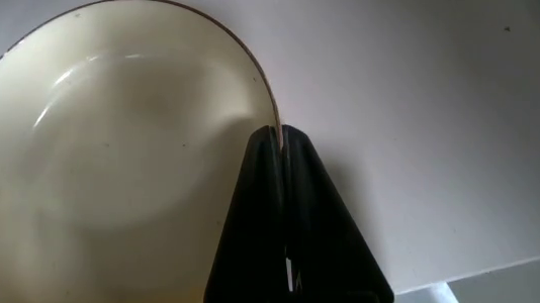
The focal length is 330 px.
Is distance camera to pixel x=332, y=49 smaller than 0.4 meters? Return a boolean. True
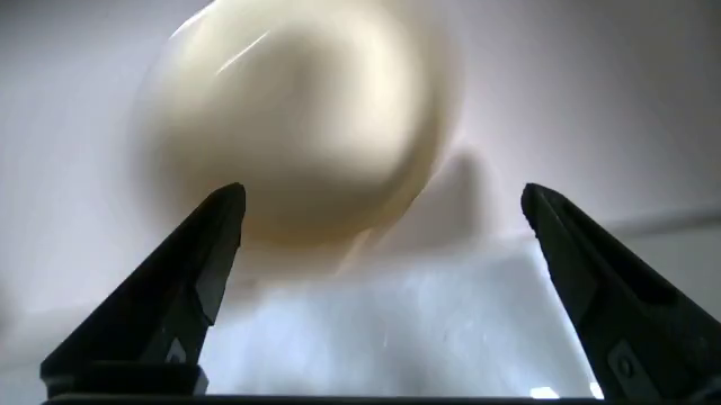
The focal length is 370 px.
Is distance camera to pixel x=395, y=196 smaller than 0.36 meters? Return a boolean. True
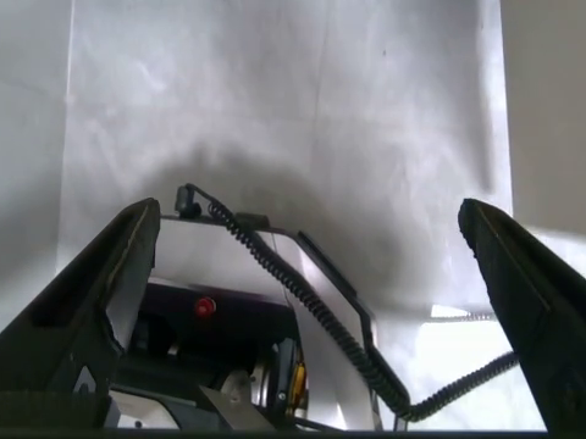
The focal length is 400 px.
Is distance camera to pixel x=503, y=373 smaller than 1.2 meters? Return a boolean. True
